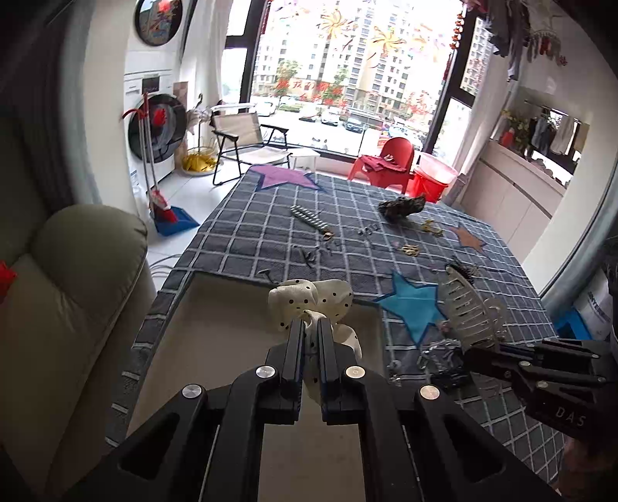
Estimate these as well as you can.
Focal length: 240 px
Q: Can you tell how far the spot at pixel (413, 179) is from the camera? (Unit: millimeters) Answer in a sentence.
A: The distance between the lens and the spot at pixel (413, 179) is 1897mm.
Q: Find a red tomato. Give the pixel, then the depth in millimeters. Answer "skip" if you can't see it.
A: skip
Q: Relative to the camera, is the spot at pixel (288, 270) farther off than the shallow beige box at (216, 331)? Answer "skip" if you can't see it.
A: yes
